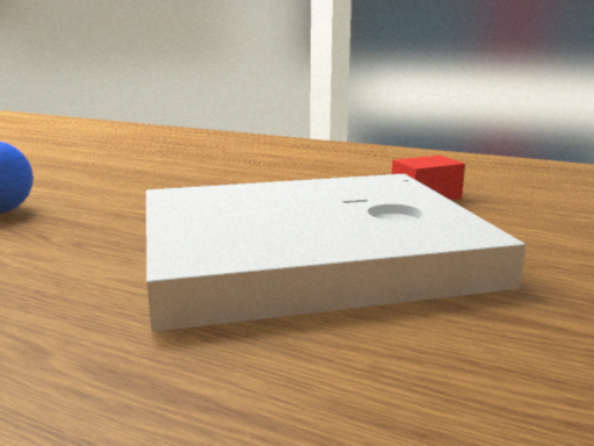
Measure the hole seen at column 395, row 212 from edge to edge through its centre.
0.036 metres
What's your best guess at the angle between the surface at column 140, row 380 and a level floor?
0°
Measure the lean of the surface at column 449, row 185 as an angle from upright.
0°
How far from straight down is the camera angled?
71°
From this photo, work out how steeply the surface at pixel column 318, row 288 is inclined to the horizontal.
90°
